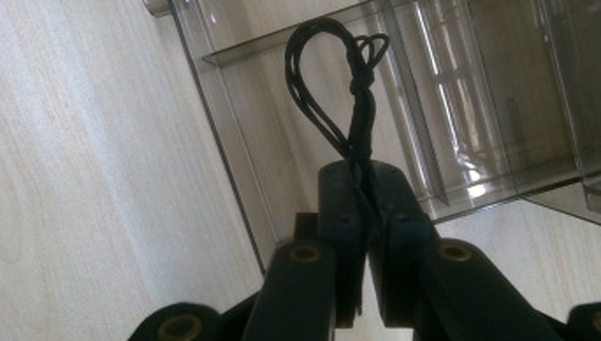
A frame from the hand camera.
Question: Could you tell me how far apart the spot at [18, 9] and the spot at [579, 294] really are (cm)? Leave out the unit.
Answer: 25

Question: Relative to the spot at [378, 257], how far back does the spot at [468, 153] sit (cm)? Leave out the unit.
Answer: 7

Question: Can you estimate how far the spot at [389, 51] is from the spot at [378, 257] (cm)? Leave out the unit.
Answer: 9

